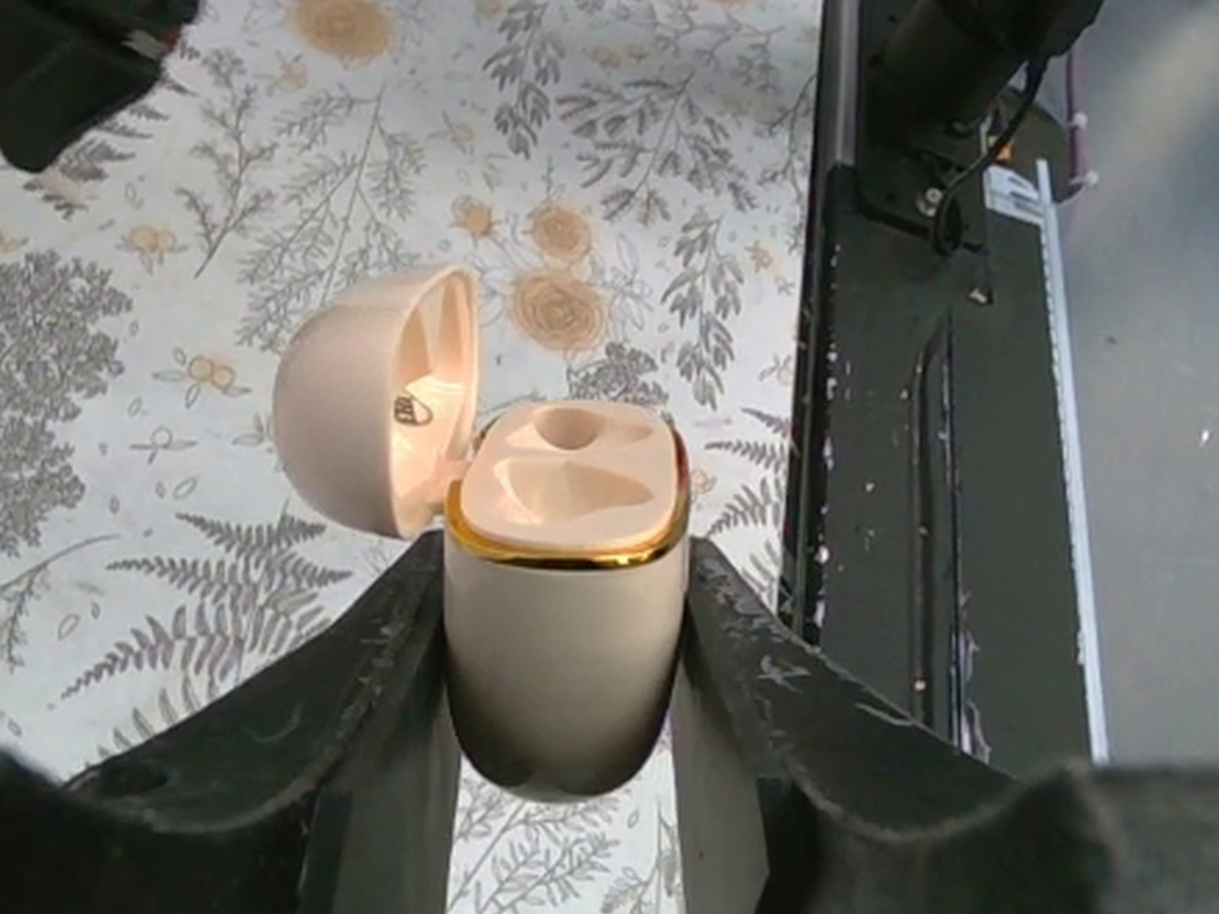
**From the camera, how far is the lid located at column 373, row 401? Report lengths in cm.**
10.5 centimetres.

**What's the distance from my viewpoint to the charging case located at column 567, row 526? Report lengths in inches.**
4.2 inches.

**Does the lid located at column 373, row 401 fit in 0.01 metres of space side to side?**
No.

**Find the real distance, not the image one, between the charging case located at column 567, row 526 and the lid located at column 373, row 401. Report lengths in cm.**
2.0 centimetres.

